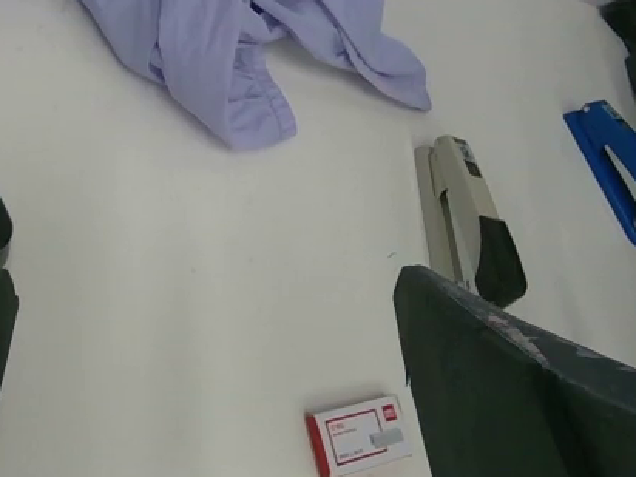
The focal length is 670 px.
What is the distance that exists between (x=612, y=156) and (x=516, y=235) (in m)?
0.179

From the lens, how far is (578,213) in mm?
673

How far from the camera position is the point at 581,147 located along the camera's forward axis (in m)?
0.720

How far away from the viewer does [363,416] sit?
1.460ft

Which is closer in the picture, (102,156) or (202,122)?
(102,156)

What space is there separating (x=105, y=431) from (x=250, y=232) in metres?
0.161

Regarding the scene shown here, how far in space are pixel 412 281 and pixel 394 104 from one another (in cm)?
45.8

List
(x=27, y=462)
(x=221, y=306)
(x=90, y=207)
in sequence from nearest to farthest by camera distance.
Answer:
(x=27, y=462) < (x=90, y=207) < (x=221, y=306)

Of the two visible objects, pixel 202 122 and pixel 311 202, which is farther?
pixel 311 202

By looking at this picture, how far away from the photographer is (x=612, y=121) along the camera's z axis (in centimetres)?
70.0

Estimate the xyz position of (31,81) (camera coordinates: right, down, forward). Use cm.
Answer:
(-18.0, -9.9, 39.3)

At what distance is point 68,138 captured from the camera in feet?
1.294

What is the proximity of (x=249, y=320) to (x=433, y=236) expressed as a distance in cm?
18.6

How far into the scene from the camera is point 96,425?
0.347 meters

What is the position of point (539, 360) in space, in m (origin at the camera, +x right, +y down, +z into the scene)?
(0.029, 0.016, 0.097)

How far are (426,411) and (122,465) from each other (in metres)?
0.262

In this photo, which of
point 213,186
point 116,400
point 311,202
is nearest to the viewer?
point 116,400

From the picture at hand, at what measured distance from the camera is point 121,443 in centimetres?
35.2

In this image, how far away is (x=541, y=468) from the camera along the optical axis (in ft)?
0.301

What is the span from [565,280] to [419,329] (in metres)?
0.523

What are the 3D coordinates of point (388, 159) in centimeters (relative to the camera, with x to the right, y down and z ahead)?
(5.4, -6.4, 55.3)

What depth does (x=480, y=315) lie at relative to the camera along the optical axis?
11.5cm
